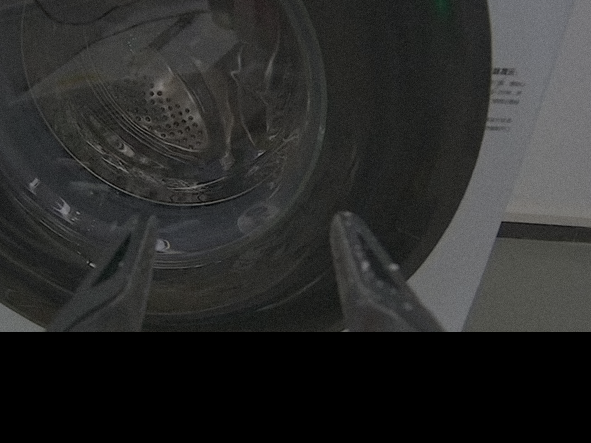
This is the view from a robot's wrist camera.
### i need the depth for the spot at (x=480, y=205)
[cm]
38.4

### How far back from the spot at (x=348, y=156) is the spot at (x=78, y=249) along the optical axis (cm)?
5.9

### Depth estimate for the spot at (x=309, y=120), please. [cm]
35.2

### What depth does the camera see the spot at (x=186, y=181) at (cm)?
42.9

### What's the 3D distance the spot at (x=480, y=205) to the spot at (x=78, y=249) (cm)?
35.9

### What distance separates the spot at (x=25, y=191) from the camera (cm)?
38.8

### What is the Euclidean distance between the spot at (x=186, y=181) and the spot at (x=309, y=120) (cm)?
14.8

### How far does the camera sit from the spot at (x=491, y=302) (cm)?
90.2

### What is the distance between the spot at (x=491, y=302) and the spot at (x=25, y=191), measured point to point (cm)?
85.1

